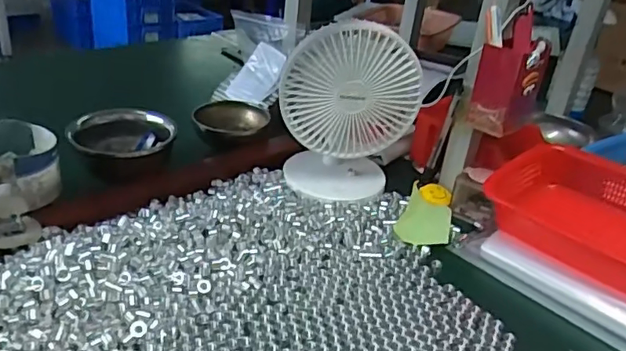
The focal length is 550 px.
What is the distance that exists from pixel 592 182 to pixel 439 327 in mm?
304

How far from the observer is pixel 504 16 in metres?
0.607

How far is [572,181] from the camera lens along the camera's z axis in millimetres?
702

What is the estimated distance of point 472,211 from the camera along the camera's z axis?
0.711 metres

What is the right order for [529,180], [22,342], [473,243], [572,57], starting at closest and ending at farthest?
[22,342] → [473,243] → [529,180] → [572,57]

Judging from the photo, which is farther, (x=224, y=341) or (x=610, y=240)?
(x=610, y=240)

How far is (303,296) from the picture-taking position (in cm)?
53.1

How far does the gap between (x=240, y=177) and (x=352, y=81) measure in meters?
0.192

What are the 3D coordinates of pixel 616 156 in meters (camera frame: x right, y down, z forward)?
(0.488, -0.031, 0.886)

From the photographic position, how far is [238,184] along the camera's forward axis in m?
0.686

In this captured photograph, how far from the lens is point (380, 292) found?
0.546 metres

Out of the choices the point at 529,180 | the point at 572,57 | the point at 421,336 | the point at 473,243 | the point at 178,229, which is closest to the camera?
the point at 421,336

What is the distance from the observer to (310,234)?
1.994ft

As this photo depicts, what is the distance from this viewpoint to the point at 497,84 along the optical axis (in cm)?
61.8

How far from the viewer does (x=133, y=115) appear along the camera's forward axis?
697 millimetres

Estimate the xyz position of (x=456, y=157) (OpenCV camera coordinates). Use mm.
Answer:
(183, -23, 707)

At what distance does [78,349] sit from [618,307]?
48.7 centimetres

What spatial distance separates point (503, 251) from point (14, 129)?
0.549 metres

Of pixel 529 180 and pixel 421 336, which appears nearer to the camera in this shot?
pixel 421 336

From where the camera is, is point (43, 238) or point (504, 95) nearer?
point (43, 238)

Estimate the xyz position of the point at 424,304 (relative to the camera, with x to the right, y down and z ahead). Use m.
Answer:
(0.108, 0.125, 0.536)

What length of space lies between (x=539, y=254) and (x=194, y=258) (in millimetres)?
358

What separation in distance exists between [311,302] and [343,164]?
26.9 centimetres
